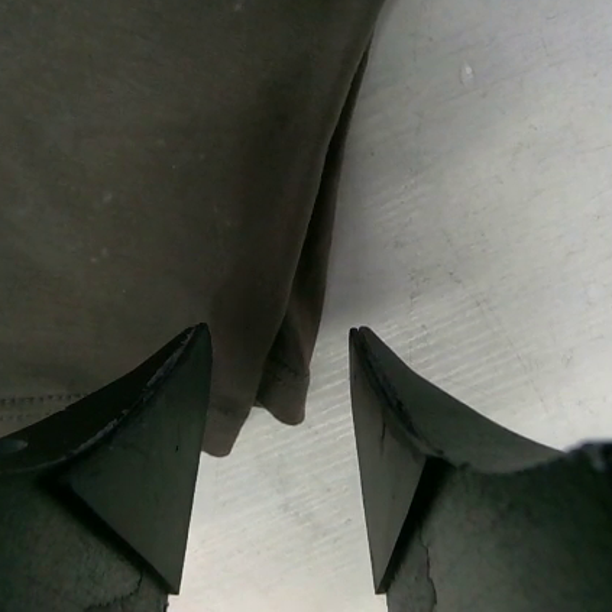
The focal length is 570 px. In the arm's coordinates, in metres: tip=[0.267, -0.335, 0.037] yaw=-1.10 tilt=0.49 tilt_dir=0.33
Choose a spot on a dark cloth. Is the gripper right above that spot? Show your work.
Dark cloth: pixel (93, 106)
Spot straight below the gripper: (280, 305)
Offset right in the image ≈ -0.047 m
Offset up in the image ≈ 0.056 m
Image right, in the arm's axes = (cos(yaw), sin(yaw)) = (cos(-1.10), sin(-1.10)) = (0.454, -0.891)
Image up, in the arm's axes = (-sin(yaw), cos(yaw)) = (0.891, 0.454)
Move = offset right * image right + offset up * image up = -0.047 * (0.454, -0.891) + 0.056 * (0.891, 0.454) = (0.029, 0.067) m
New position = tip + move = (0.267, -0.335) + (0.029, 0.067) = (0.296, -0.268) m
Length of the move = sqrt(0.029^2 + 0.067^2) = 0.073 m
Lined up (within 0.02 m)? 0.073 >= 0.02, so no
